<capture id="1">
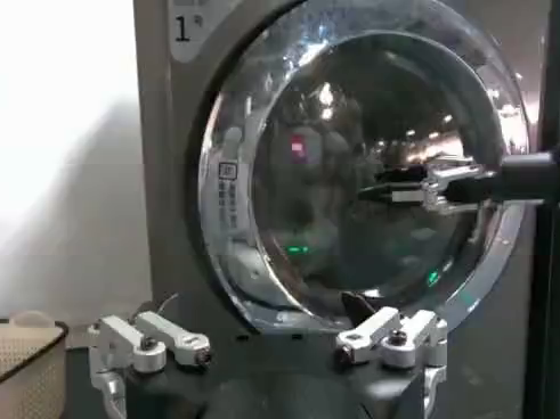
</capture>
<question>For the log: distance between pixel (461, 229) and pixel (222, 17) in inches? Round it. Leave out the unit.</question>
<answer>20</answer>
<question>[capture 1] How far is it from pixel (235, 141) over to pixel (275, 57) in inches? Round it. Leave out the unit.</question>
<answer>5</answer>
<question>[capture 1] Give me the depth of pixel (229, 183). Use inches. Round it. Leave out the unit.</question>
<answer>19</answer>
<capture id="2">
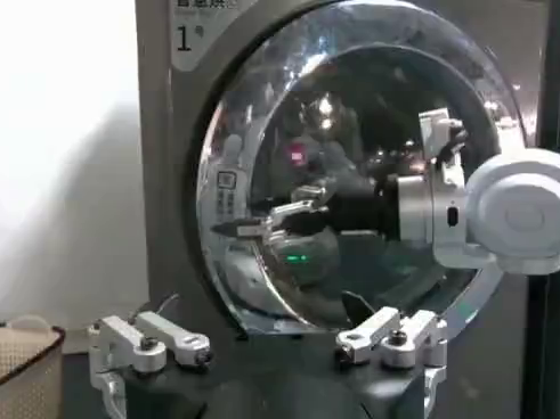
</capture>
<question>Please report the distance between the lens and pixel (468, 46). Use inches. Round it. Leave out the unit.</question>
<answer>22</answer>
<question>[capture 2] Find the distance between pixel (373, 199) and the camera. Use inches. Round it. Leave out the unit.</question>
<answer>15</answer>
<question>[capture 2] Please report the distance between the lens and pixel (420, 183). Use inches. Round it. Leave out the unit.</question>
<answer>14</answer>
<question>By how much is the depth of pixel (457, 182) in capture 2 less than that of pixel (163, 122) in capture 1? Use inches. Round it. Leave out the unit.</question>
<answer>7</answer>
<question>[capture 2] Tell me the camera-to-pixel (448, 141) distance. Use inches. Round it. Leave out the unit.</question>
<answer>14</answer>
